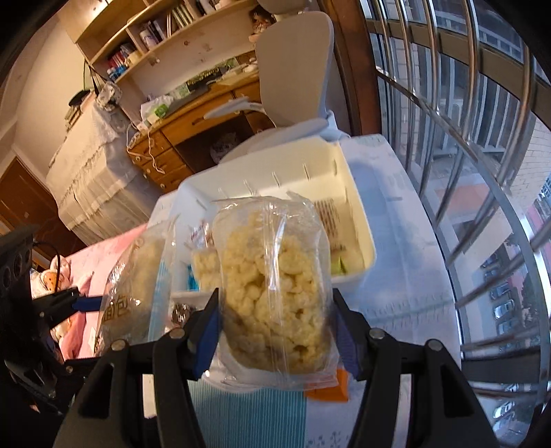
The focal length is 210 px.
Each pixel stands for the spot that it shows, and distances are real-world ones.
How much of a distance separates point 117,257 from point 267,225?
956 mm

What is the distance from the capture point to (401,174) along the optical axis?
32.9 cm

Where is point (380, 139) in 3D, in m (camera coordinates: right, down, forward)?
(0.233, -0.218, 0.394)

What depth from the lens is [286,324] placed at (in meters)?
0.096

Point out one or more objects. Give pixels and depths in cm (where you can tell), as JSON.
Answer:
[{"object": "bread bag", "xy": [134, 293]}, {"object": "orange packet", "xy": [331, 391], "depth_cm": 18.9}, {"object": "white bin", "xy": [358, 220]}, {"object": "grey chair", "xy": [293, 69], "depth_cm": 54.1}]

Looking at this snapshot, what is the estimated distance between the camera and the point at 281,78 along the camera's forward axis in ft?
2.038

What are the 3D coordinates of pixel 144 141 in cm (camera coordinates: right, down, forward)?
(-81.4, -59.4, 101.4)

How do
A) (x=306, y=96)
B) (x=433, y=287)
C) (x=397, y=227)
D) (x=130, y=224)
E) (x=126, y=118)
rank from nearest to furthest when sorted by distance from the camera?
(x=433, y=287), (x=397, y=227), (x=306, y=96), (x=126, y=118), (x=130, y=224)

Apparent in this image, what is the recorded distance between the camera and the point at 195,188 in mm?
413

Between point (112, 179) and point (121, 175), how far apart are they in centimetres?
8.0

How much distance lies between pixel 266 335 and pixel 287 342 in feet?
0.034

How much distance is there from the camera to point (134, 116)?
108.4 centimetres

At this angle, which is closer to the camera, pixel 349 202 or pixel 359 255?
pixel 359 255

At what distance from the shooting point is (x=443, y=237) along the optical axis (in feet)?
1.862

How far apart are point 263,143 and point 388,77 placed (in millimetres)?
462

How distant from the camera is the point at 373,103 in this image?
2.051 feet

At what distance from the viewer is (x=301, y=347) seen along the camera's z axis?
95mm

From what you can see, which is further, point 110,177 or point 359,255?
point 110,177
